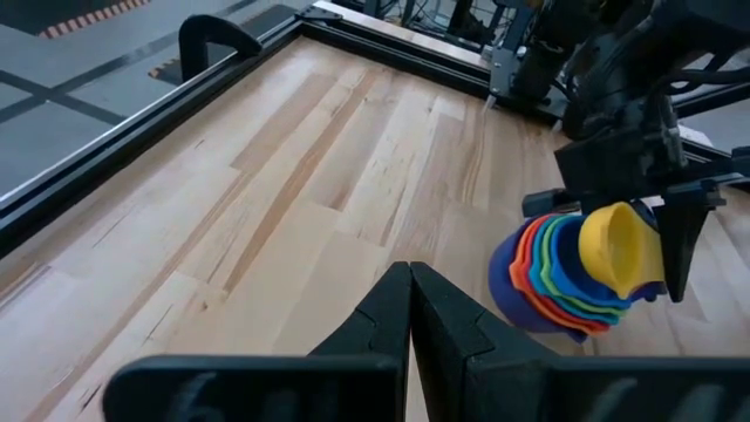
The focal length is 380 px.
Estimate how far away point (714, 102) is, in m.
0.504
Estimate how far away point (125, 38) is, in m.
2.098
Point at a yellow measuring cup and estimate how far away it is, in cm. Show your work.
Location: (618, 239)
Opposite edges: (601, 209), (638, 286)
Size in the image = √((638 − 601)² + (286 − 209)²) = 85 px
Physical size ≈ 5.5 cm
Distance from the camera = focal length × physical size / size in the image = 380 × 5.5 / 85 = 24.6 cm
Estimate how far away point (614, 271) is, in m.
0.236
